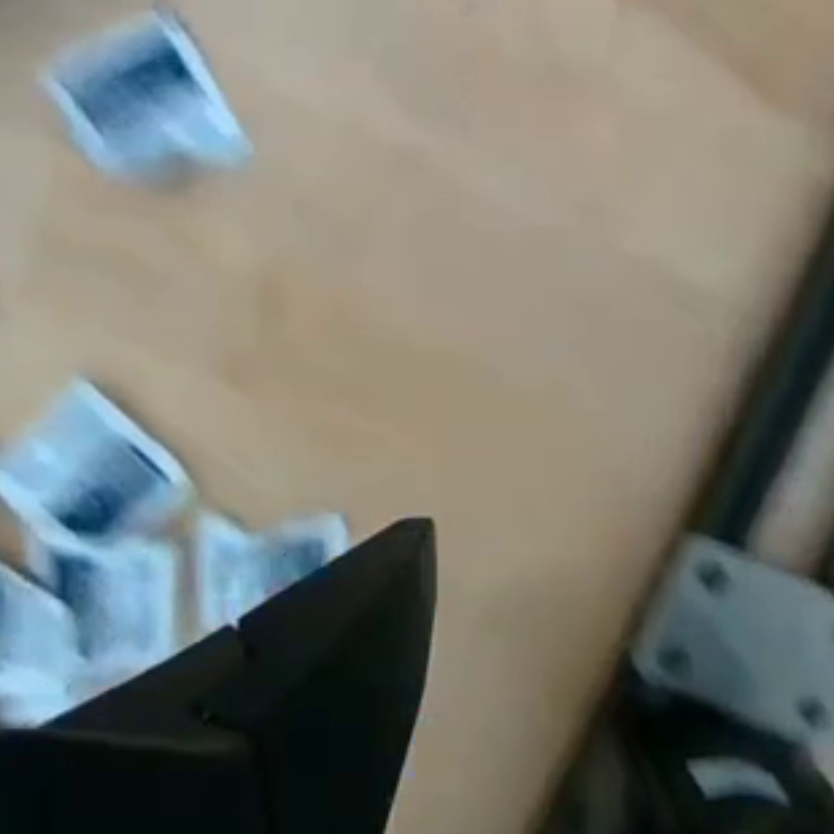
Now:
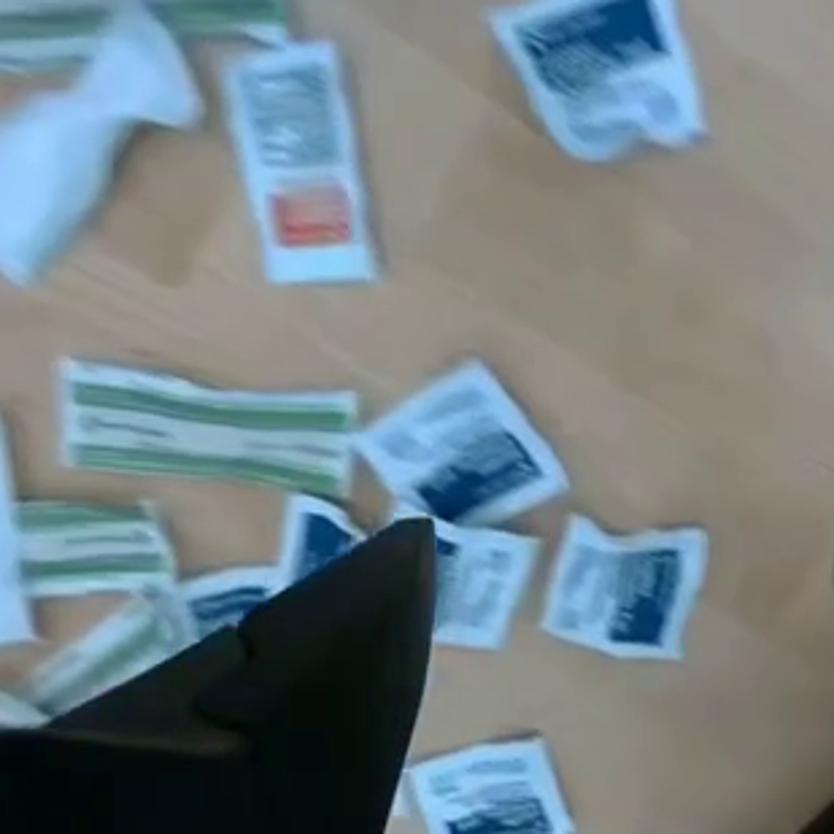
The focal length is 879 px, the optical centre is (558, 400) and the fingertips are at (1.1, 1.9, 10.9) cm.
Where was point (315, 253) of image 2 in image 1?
out of view
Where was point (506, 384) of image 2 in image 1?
[116, 400]
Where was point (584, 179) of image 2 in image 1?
[154, 207]
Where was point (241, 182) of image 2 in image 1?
out of view
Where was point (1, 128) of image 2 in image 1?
out of view
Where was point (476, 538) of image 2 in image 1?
[116, 552]
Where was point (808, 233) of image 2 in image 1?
[366, 225]
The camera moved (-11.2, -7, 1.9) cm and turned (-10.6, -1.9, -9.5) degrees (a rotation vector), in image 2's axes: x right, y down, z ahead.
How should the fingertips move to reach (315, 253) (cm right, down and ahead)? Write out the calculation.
In image 1: out of view, so can't triangulate
Depth ≈ 25.0 cm
Right of the camera = (x − centre x) × depth / focal length = (315 − 558) × 25.0 / 879 = -6.9 cm
Down from the camera = (y − centre y) × depth / focal length = (253 − 400) × 25.0 / 879 = -4.2 cm
Offset = (right, down, depth) − fingertips = (-6.9, -4.2, 25.0) − (1.1, 1.9, 10.9) = (-8.0, -6.1, 14.1) cm
Would the fingertips close on that exact spot? no
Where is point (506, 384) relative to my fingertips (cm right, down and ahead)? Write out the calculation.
In image 1: (116, 400)
Lens distortion: small
Corrected for the turn = (116, 400) rotated by (10.6, 1.9, 9.5) degrees = (161, 166)
Parallax in x = 161 − 506 = -345 px
Pixels from centre = 161 − 558 = -397 px
Depth = (focal length × move right − pixels from centre × move ahead) / parallax = (879 × (-11.2) − (-397) × 1.9) / (-345) = (-9844.8 − (-754.3)) / (-345) = -9090.5 / (-345) = 26.3 cm
Right of the camera = (x − centre x) × depth / focal length = (506 − 558) × 26.3 / 879 = -1.6 cm
Down from the camera = (y − centre y) × depth / focal length = (384 − 400) × 26.3 / 879 = -0.5 cm
Offset = (right, down, depth) − fingertips = (-1.6, -0.5, 26.3) − (1.1, 1.9, 10.9) = (-2.7, -2.4, 15.4) cm
Would the fingertips close on that exact spot? no
